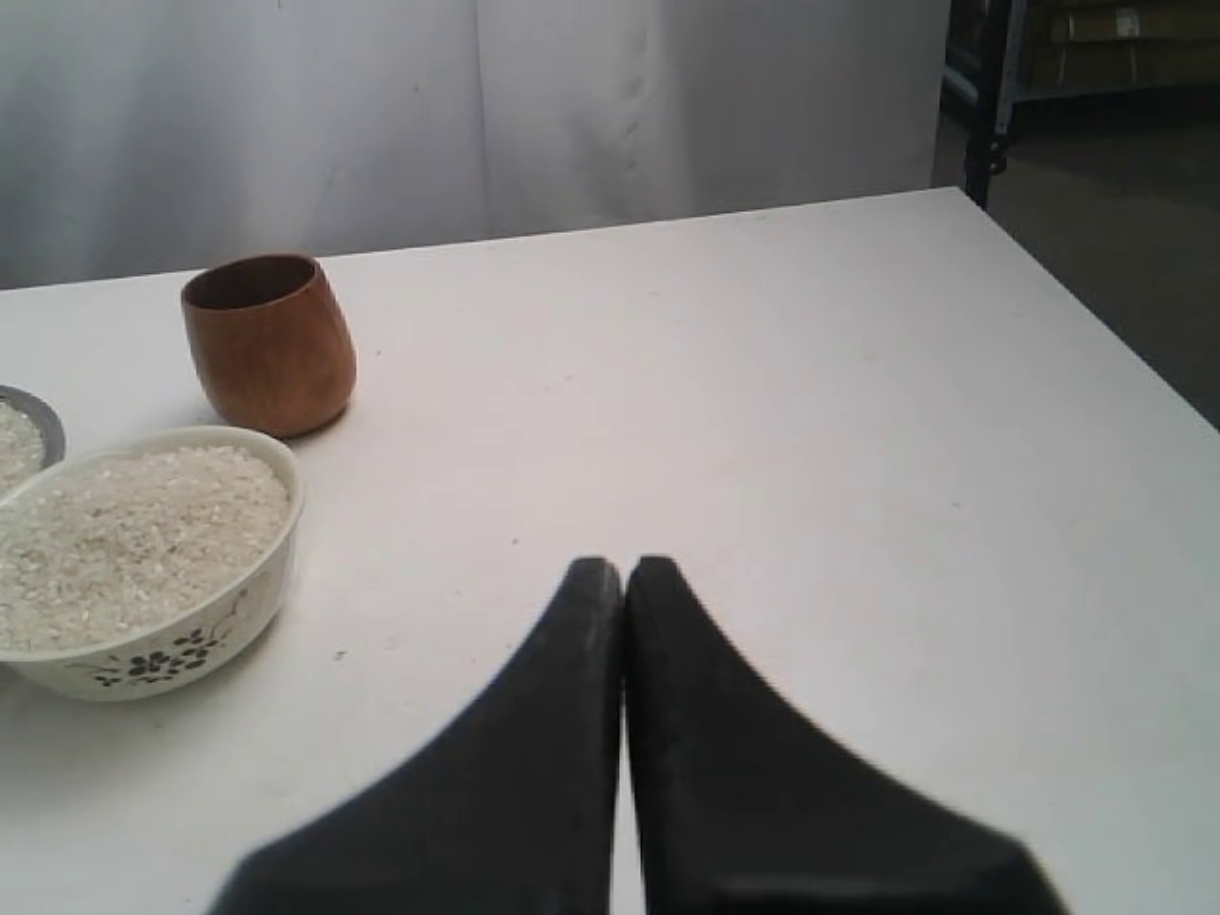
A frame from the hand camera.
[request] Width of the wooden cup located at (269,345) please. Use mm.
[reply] 71 millimeters
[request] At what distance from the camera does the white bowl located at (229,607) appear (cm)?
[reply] 31.3 centimeters
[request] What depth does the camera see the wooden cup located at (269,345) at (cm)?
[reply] 43.2 centimeters
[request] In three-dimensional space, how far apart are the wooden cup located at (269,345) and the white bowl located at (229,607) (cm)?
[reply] 15.6 centimeters
